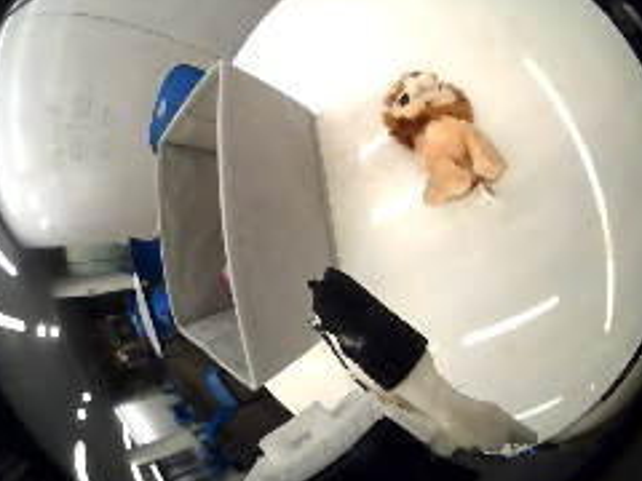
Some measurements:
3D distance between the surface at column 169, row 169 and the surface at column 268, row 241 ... 26.8 centimetres
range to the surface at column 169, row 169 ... 28.5 centimetres
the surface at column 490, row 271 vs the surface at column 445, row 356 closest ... the surface at column 490, row 271
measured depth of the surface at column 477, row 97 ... 14.8 centimetres
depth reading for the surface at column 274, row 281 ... 18.7 centimetres
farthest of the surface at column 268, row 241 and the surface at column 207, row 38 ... the surface at column 207, row 38
